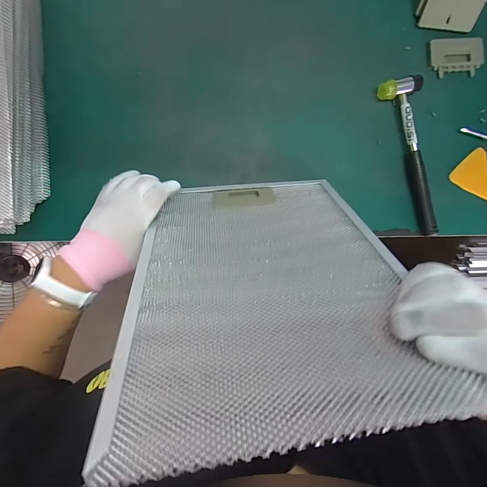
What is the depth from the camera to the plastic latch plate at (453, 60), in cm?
44.3
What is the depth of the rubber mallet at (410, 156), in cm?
43.8
